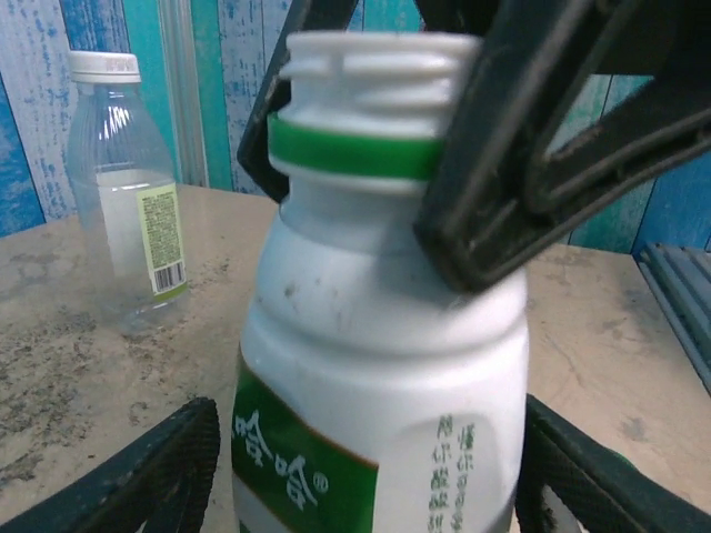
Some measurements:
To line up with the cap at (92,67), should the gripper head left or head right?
Left

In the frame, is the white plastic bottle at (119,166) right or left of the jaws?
Left

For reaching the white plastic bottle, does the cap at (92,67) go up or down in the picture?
Down

